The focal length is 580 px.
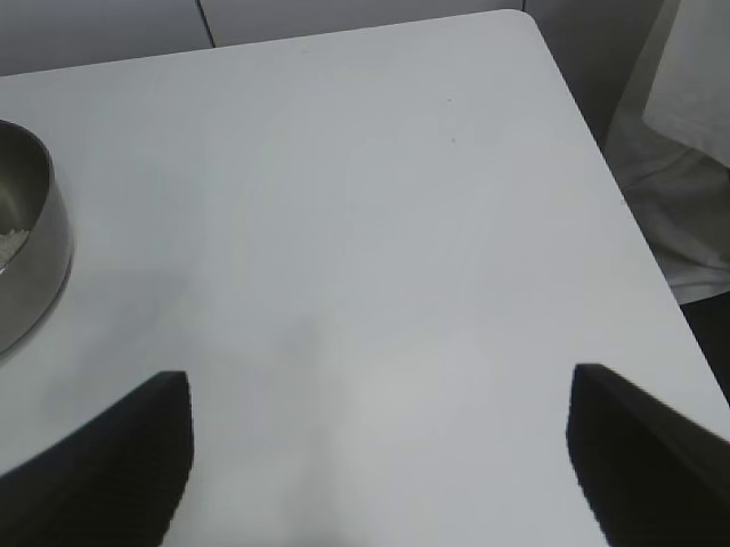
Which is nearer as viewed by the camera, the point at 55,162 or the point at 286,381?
the point at 286,381

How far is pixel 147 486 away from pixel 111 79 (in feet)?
2.008

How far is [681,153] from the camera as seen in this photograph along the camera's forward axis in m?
0.623

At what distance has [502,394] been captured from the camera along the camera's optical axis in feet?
1.198

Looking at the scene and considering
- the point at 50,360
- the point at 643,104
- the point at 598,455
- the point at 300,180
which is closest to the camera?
the point at 598,455

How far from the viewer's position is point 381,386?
371mm

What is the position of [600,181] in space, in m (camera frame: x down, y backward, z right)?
(-0.066, -0.489, 0.193)

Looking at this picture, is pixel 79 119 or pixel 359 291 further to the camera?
pixel 79 119

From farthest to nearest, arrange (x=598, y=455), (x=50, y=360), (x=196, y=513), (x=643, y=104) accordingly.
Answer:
(x=643, y=104), (x=50, y=360), (x=196, y=513), (x=598, y=455)

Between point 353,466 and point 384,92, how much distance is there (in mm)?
381

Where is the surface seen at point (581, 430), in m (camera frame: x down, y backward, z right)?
(0.033, -0.115, 0.042)

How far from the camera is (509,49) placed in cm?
63.1

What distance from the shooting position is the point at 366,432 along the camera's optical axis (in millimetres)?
352

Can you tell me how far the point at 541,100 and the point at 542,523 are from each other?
0.395 m

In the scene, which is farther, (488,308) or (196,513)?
(488,308)

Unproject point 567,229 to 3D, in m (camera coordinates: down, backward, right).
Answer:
(-0.024, -0.455, 0.154)

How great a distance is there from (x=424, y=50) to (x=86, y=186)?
1.209 feet

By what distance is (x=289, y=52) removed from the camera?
64.3 cm

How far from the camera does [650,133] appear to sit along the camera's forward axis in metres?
0.647

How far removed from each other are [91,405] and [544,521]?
0.277 metres

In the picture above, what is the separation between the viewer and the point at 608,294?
414 mm

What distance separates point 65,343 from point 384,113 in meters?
0.339

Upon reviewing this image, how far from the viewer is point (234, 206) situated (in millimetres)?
485
